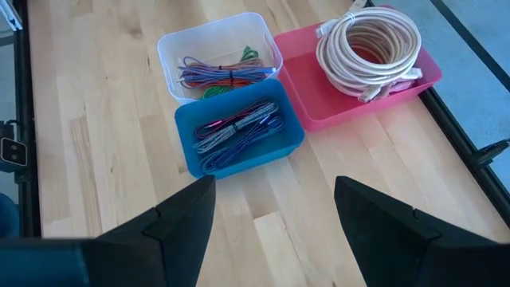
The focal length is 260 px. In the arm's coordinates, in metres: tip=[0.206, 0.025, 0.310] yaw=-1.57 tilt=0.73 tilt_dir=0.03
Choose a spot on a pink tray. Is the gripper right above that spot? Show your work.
Pink tray: pixel (324, 108)
Where the gripper would land: (266, 229)
Error right in the image ≈ 0.115 m
Error up in the image ≈ 0.219 m
Image right, in the arm's axes = (cos(yaw), sin(yaw)) = (cos(-1.57), sin(-1.57)) = (0.001, -1.000)
Image up, in the arm's axes = (-sin(yaw), cos(yaw)) = (1.000, 0.001)
Move = error right × image right + error up × image up = 0.115 × (0.001, -1.000) + 0.219 × (1.000, 0.001) = (0.219, -0.115) m
Goal = tip + move = (0.206, 0.025) + (0.219, -0.115) = (0.425, -0.090) m
Length of the move = √(0.219² + (-0.115)²) = 0.247 m
Lined up (within 0.02 m)? 0.247 ≥ 0.02, so no
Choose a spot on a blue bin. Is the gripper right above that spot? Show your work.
Blue bin: pixel (208, 110)
Where the gripper would land: (266, 229)
Error right in the image ≈ -0.097 m
Error up in the image ≈ 0.194 m
Image right, in the arm's axes = (cos(yaw), sin(yaw)) = (cos(-1.57), sin(-1.57)) = (0.001, -1.000)
Image up, in the arm's axes = (-sin(yaw), cos(yaw)) = (1.000, 0.001)
Move = error right × image right + error up × image up = -0.097 × (0.001, -1.000) + 0.194 × (1.000, 0.001) = (0.194, 0.097) m
Goal = tip + move = (0.206, 0.025) + (0.194, 0.097) = (0.400, 0.122) m
Length of the move = √(0.194² + 0.097²) = 0.217 m
Lined up (within 0.02 m)? 0.217 ≥ 0.02, so no
